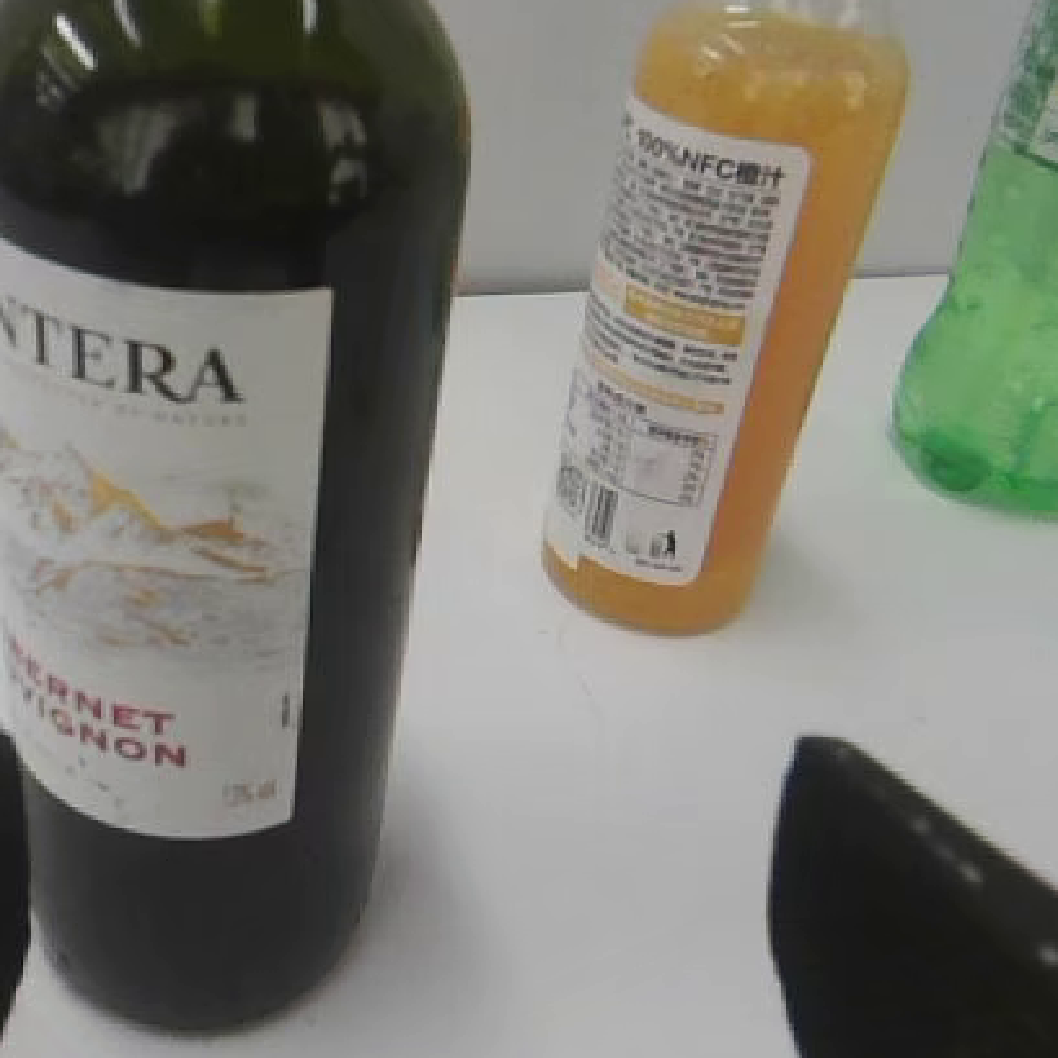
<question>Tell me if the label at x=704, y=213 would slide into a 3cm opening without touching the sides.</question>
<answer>nope</answer>
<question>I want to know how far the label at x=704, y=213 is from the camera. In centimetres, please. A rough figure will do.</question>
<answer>27cm or so.</answer>
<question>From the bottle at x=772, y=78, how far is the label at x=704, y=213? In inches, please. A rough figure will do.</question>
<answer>I'd say 1in.</answer>
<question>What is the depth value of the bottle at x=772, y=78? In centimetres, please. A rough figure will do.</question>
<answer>Maybe 25cm.</answer>
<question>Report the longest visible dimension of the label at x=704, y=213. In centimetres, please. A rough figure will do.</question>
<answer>Around 11cm long.</answer>
